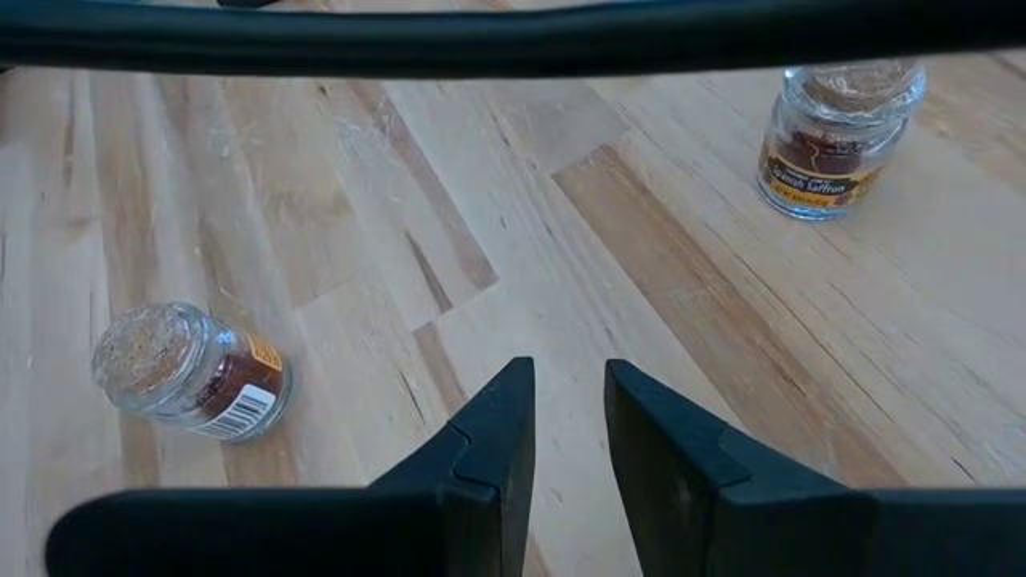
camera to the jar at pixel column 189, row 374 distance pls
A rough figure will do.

about 17 cm

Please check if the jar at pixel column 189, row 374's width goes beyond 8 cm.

no

